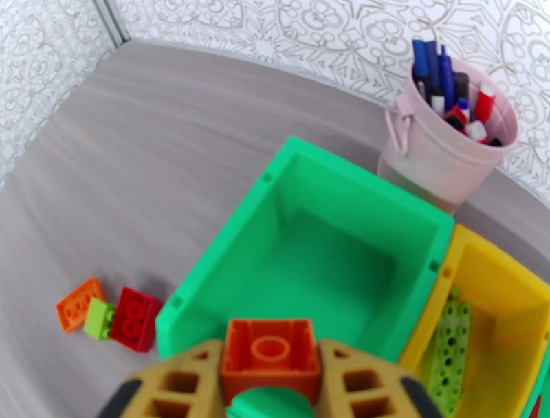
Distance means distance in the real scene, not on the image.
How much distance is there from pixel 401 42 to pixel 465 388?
0.33 m

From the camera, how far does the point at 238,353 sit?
9.2cm

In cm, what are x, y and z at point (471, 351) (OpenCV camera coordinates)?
(17.1, 12.1, 17.4)

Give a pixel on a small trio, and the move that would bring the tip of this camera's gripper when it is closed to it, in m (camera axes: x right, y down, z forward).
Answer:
[134,317], offset (-0.113, 0.037, 0.109)

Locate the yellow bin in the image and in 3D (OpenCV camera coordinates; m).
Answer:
[495,289], at (0.164, 0.057, 0.154)

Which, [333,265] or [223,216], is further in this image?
[223,216]

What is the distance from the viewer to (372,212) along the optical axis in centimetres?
18.2

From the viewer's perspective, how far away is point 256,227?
183mm

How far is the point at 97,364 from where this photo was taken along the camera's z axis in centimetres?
20.0

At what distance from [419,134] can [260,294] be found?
16.3 centimetres

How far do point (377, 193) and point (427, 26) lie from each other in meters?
0.19

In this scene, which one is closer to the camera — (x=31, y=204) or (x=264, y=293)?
(x=264, y=293)

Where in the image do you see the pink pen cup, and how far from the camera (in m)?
(440,137), 0.144 m

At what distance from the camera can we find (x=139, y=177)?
280 millimetres

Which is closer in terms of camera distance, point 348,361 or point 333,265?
point 348,361

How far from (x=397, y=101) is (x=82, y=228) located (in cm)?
31.8

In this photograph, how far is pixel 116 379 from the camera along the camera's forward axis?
19.4 centimetres

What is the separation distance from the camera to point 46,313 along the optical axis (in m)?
0.22

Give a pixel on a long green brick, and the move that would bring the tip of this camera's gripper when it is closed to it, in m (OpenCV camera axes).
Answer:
[447,344], offset (0.129, 0.051, 0.076)

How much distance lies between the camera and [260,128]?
29.0 centimetres

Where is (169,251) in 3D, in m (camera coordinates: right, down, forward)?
(-0.091, 0.036, 0.242)
